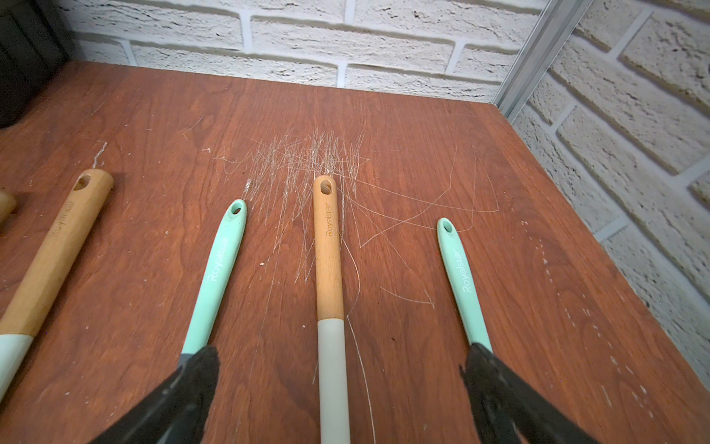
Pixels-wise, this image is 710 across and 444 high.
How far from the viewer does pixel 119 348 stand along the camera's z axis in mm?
143

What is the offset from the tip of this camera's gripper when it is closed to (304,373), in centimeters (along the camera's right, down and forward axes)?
(-2.3, 3.4, 5.1)

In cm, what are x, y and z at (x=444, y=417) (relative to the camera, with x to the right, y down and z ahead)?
(5.9, 10.6, 14.2)

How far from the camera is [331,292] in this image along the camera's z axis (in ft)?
0.541

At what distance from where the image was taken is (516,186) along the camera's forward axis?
0.285 meters

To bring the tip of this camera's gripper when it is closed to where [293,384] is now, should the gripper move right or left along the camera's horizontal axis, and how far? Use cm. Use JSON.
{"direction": "left", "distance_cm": 2.9}

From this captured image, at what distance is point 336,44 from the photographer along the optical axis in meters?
0.352

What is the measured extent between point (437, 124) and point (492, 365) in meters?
0.315

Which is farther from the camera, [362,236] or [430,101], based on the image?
[430,101]

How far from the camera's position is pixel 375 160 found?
0.272m

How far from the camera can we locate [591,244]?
0.249 meters

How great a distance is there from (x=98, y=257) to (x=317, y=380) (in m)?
0.169

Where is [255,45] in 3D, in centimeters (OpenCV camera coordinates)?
(-12.1, -22.3, 34.6)

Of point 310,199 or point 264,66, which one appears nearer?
point 310,199

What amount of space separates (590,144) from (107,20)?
1.992 ft

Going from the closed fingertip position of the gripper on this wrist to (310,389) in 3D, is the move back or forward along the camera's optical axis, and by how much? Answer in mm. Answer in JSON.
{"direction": "forward", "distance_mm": 46}

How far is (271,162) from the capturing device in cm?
25.0

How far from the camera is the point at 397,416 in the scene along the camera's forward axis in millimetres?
140

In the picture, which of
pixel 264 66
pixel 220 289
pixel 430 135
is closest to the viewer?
pixel 220 289

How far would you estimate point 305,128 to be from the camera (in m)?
0.292

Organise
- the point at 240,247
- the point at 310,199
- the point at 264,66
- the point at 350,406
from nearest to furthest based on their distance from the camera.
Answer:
the point at 350,406 < the point at 240,247 < the point at 310,199 < the point at 264,66

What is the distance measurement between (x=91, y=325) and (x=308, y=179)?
0.177 m

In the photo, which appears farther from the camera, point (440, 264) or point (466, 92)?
point (466, 92)

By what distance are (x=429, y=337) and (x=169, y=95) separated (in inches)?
14.35

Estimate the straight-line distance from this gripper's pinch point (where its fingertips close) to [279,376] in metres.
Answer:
0.070

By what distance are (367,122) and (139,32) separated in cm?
31.6

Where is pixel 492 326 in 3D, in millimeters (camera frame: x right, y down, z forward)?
(108, 73, 179)
